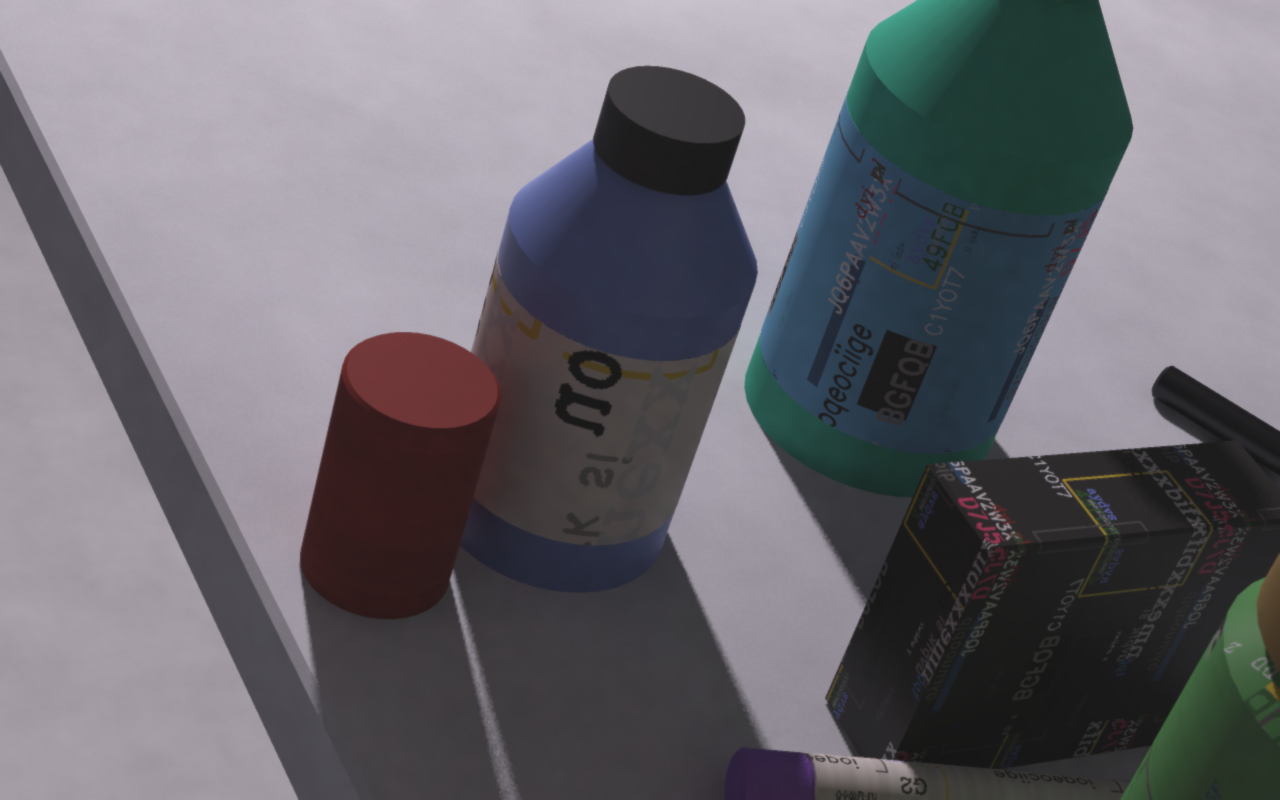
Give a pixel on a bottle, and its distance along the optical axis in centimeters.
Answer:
(610, 335), 46.8 centimeters

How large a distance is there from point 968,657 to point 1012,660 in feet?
0.042

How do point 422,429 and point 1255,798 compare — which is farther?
point 422,429

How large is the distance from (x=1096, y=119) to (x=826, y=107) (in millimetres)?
220

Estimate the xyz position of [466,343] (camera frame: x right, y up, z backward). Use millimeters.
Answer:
(-45, 15, -578)

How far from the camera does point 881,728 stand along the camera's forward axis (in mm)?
485

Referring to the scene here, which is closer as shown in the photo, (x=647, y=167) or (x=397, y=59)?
(x=647, y=167)

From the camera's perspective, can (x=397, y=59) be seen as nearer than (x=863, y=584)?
No

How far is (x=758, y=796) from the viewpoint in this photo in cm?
45.8

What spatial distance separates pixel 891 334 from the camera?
54.5 cm

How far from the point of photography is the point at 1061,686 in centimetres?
48.9

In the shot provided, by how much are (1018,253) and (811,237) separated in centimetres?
5.4

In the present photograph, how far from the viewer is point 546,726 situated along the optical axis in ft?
1.563

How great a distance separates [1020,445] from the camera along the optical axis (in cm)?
60.7

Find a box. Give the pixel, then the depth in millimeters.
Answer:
[1052, 602], 466 millimeters

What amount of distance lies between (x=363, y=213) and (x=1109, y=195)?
10.36 inches

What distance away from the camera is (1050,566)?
0.457 m

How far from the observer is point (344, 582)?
1.584 ft

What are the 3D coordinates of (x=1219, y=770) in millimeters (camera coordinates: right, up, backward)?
(89, -57, -341)
